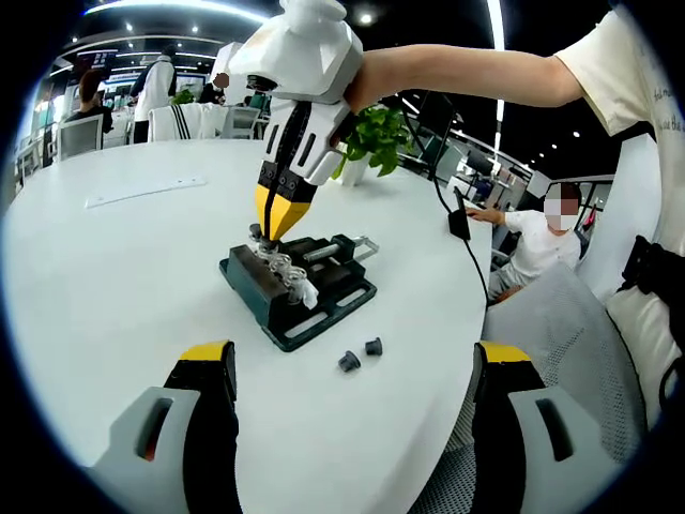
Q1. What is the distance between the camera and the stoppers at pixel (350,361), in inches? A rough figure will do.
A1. 7 in.

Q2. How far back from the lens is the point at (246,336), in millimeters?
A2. 177 mm.

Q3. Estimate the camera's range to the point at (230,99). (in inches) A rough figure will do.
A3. 126 in.

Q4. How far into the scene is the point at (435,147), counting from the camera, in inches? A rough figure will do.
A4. 62 in.

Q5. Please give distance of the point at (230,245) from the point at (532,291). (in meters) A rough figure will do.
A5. 0.45 m.

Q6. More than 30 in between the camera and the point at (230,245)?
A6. No.

